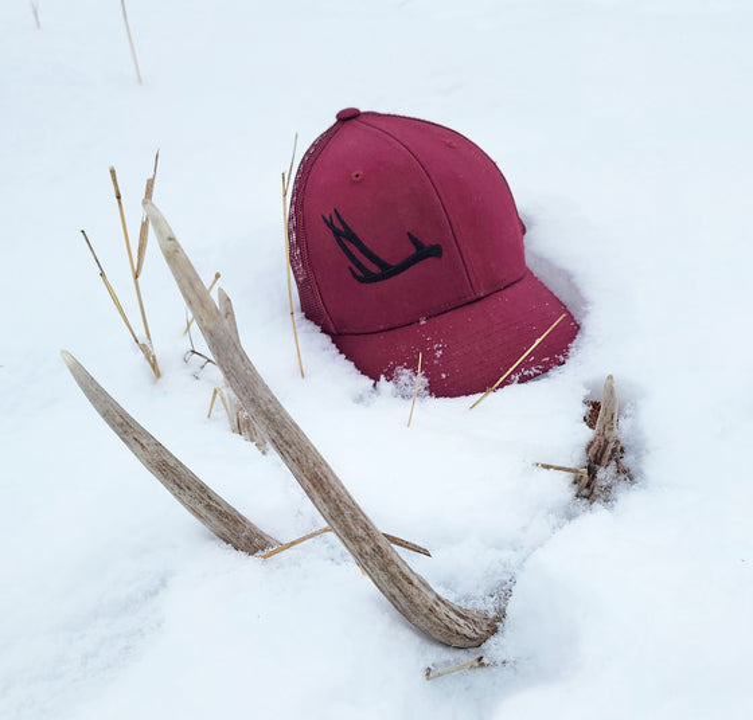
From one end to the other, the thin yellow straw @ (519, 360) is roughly 3 inches.
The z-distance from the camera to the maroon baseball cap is 26 inches.
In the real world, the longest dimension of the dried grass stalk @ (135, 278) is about 5 inches.
